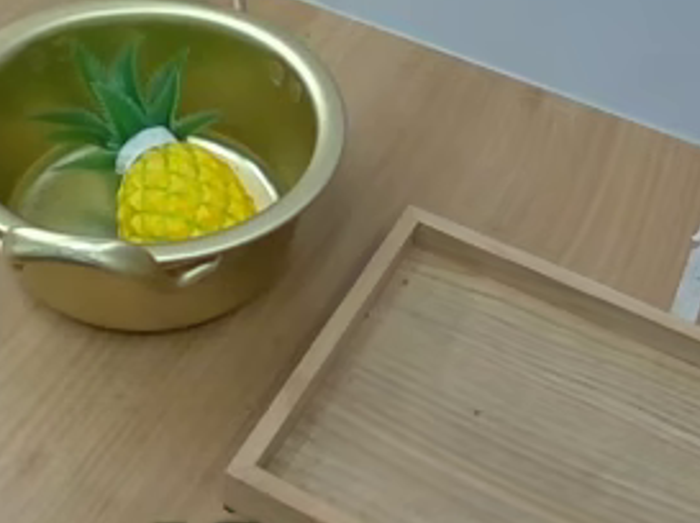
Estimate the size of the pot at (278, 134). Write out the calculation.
Physical span ≈ 15.9 cm
Edge pixels: (49, 11), (258, 290)
Apparent span = √((258 − 49)² + (290 − 11)²) = 349 px
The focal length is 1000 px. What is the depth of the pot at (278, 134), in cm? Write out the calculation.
Distance from the camera = focal length × physical span ÷ apparent span = 1000 × 15.9 ÷ 349 = 45.6 cm
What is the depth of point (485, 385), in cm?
40.4
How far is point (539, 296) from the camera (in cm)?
43.4
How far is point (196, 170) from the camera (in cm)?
40.2
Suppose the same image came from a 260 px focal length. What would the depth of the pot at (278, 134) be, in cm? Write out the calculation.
Distance from the camera = focal length × physical span ÷ apparent span = 260 × 15.9 ÷ 349 = 11.8 cm
